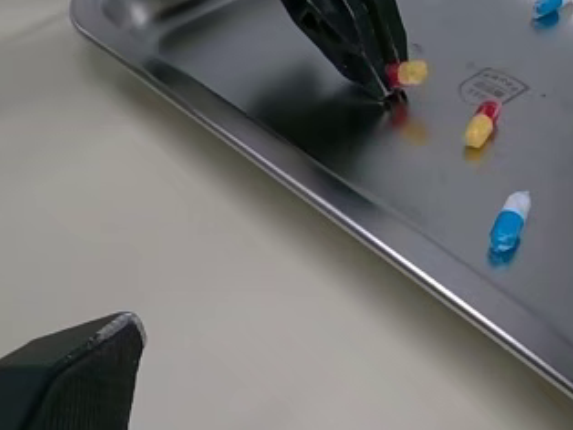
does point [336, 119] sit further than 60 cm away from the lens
no

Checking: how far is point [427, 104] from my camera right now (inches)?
10.1 in

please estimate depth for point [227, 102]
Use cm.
23.5 cm

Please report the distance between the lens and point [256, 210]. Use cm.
22.8 cm

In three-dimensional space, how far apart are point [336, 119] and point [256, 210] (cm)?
5.0 cm

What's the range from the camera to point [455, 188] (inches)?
8.8 in

